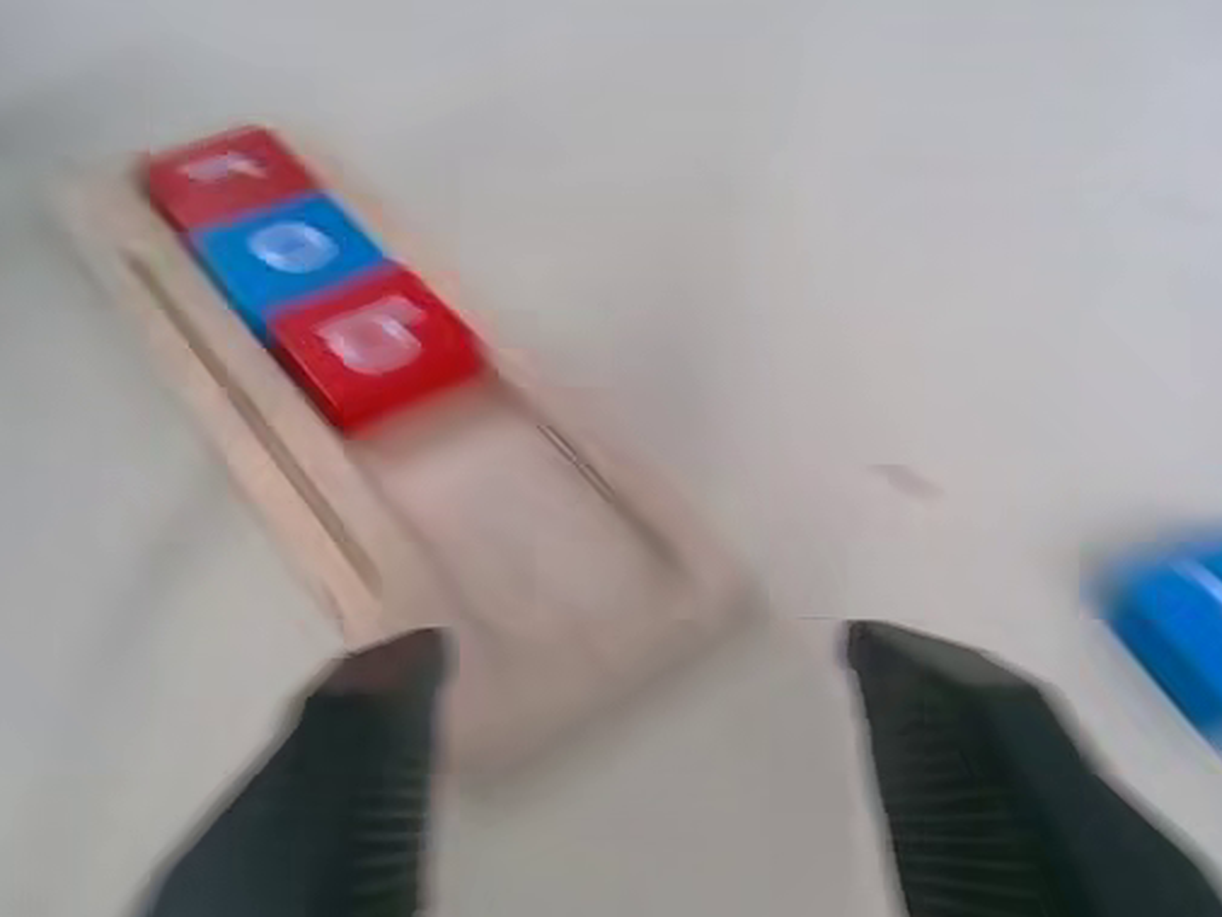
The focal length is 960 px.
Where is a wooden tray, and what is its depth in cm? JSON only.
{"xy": [477, 514], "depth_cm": 16.8}
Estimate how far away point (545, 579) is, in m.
0.160
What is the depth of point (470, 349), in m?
0.184
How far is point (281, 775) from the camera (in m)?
0.074
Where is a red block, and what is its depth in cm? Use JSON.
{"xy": [381, 344], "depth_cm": 18.1}
